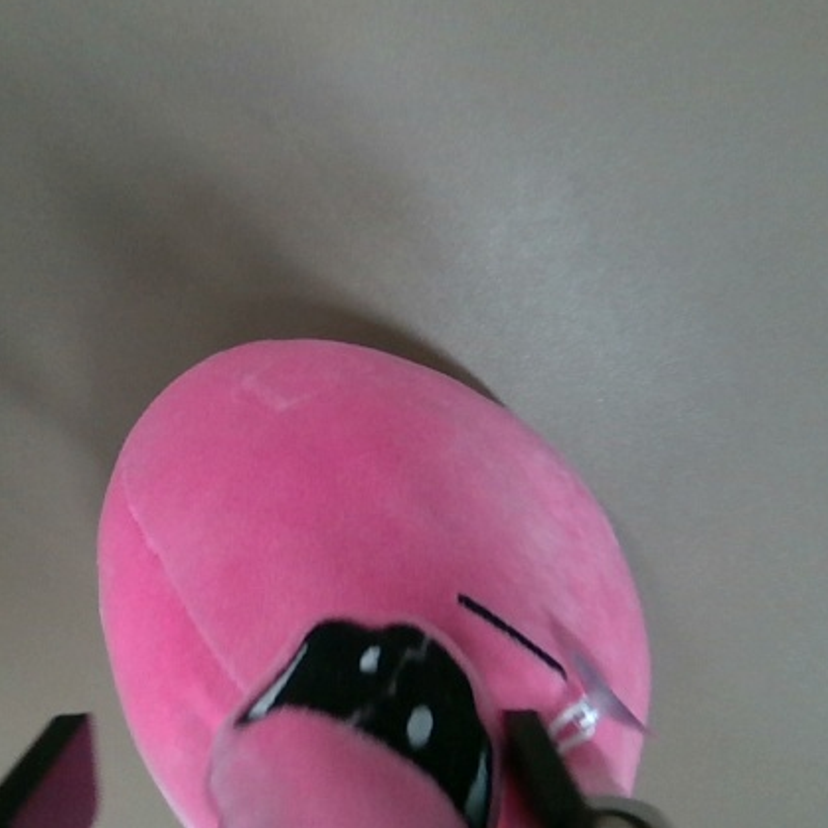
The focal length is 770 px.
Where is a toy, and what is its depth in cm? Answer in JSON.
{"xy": [354, 568], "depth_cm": 16.2}
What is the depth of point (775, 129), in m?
0.25
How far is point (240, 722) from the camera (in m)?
0.13
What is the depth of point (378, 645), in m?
0.14
